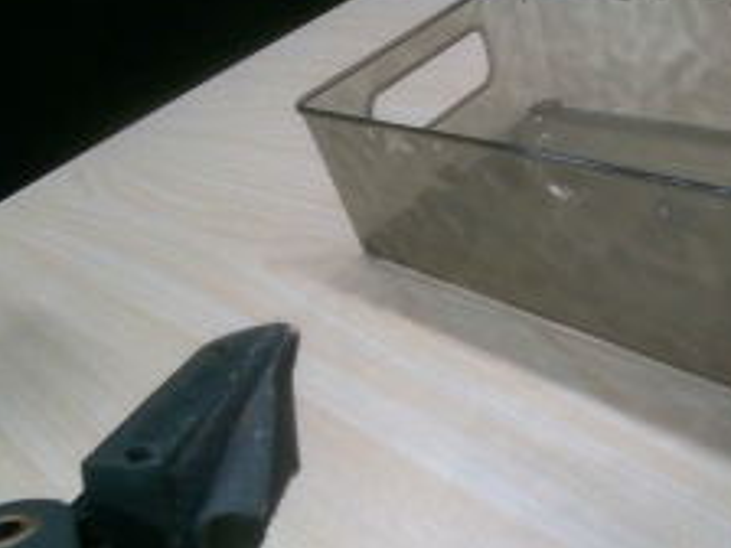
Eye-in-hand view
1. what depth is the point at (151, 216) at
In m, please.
about 0.454 m
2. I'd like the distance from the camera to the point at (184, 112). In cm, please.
about 58.6 cm
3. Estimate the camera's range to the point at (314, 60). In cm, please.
about 58.8 cm
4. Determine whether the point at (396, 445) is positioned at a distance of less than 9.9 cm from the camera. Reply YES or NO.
NO
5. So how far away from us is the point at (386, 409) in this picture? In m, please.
about 0.258 m
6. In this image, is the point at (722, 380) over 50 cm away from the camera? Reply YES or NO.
NO
